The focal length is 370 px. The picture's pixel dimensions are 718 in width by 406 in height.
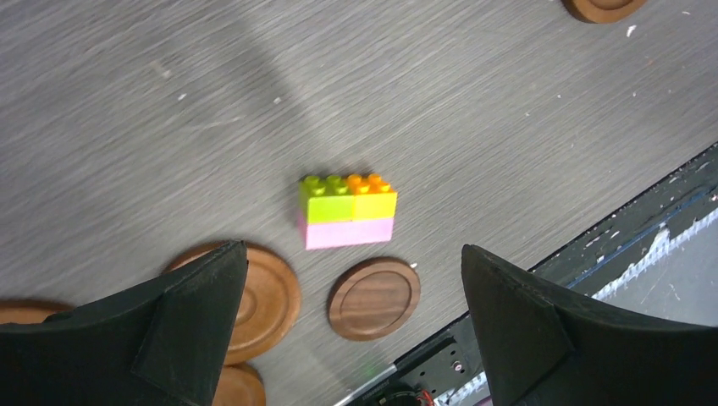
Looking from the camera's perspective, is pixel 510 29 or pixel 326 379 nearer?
pixel 510 29

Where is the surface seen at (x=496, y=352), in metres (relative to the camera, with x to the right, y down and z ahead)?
(0.042, 0.045, 0.111)

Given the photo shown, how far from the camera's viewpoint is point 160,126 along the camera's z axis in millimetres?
218

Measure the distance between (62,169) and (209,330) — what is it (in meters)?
0.169

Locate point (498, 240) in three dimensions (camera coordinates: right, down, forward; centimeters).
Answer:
(13.9, 3.5, 36.3)

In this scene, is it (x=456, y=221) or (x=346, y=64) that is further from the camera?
(x=456, y=221)

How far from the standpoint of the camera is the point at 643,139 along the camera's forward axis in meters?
0.377

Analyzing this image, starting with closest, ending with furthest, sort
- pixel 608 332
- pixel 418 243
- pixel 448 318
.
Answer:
1. pixel 608 332
2. pixel 418 243
3. pixel 448 318

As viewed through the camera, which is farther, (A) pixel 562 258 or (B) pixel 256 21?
(A) pixel 562 258

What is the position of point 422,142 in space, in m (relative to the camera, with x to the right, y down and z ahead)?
(0.049, -0.049, 0.286)

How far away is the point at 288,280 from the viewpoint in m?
0.282

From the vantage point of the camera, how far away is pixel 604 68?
1.048 ft

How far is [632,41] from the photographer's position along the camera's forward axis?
31.7cm

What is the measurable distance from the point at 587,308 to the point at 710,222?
59.4 cm

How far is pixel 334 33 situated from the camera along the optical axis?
0.756ft

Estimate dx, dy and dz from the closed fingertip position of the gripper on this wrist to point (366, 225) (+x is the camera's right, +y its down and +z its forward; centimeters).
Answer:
(0.8, -0.4, 11.1)

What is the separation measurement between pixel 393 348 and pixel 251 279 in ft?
0.590

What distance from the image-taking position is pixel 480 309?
0.125 metres

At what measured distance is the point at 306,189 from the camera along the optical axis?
24.8cm

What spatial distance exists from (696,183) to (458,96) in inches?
14.97

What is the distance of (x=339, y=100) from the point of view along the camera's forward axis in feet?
0.817

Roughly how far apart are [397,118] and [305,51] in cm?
8.2

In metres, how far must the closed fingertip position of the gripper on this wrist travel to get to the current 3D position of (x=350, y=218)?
0.105

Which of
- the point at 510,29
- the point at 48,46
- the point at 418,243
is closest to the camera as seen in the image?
the point at 48,46

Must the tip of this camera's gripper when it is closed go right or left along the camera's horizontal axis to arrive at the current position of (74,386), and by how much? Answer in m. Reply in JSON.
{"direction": "left", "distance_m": 0.045}

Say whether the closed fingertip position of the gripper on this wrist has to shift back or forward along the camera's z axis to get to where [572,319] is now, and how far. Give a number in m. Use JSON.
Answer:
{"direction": "back", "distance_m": 0.077}

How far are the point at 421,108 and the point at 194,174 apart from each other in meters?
0.166
